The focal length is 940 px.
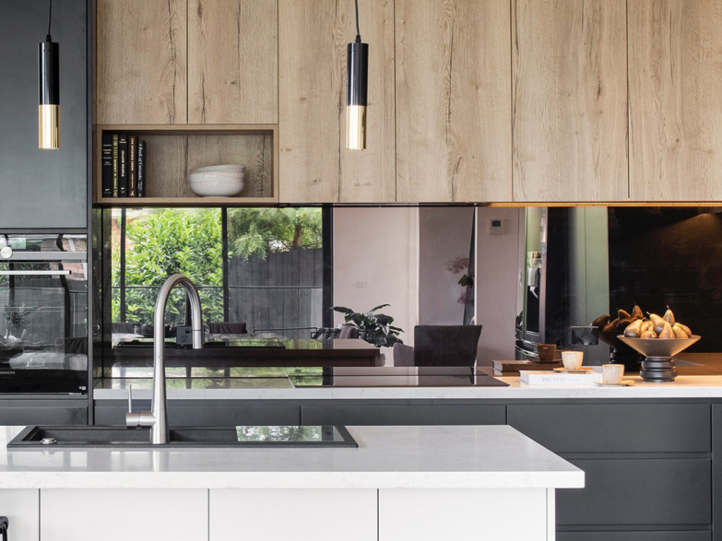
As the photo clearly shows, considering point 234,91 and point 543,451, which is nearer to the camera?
point 543,451

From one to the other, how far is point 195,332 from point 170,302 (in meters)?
1.62

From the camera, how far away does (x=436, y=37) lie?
3.64 meters

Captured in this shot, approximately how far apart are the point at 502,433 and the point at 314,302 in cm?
151

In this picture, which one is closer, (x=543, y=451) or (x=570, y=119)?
(x=543, y=451)

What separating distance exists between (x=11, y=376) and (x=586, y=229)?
91.6 inches

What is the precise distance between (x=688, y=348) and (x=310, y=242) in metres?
1.62

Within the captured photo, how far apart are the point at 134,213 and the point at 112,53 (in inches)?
25.1

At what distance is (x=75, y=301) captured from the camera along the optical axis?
10.7 feet

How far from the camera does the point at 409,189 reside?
3638 mm

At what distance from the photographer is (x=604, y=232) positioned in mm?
3975

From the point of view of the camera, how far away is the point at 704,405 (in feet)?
11.6

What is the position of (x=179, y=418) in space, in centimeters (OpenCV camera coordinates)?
(-65, 53, 331)

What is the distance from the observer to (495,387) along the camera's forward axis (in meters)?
3.49

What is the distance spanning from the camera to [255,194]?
3777 mm

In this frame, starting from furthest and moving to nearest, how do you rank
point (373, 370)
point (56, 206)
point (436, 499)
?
point (373, 370)
point (56, 206)
point (436, 499)

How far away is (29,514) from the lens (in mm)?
1944

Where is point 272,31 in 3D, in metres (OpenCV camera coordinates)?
(-0.34, -0.90, 3.54)

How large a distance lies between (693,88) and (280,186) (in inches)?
62.7

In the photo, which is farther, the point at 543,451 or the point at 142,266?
the point at 142,266

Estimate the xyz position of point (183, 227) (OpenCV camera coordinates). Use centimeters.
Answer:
(-72, -18, 374)

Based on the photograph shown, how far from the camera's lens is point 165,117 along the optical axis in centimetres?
349

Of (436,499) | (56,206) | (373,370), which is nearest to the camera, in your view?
(436,499)
